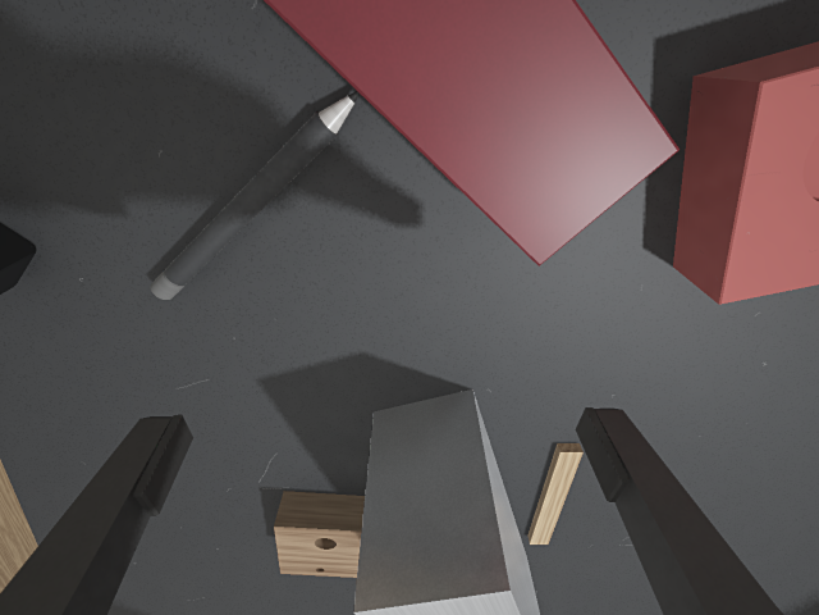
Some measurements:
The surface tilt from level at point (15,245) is 90 degrees.
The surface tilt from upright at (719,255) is 0 degrees.
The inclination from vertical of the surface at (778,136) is 90 degrees.
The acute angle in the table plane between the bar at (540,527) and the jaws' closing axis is 89 degrees.
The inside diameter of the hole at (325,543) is 1.4 centimeters.
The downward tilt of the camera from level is 57 degrees.
